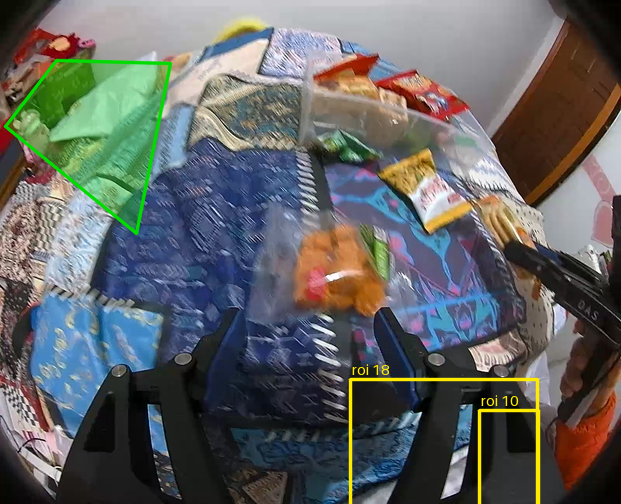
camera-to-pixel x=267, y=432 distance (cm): 11
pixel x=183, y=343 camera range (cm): 13
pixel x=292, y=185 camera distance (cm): 20
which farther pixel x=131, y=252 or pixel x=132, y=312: pixel x=131, y=252
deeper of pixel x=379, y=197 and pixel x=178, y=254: pixel x=379, y=197
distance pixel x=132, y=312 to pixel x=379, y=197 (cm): 23
